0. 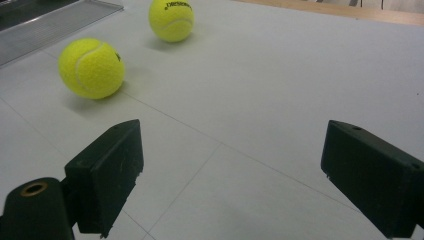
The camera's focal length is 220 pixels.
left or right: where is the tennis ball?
Left

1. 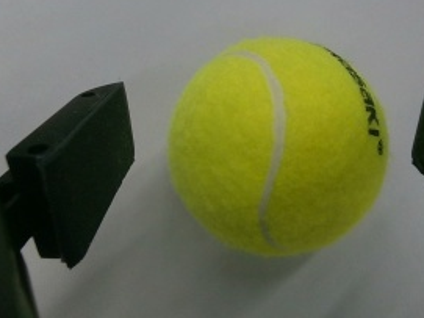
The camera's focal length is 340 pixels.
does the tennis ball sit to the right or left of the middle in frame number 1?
Right

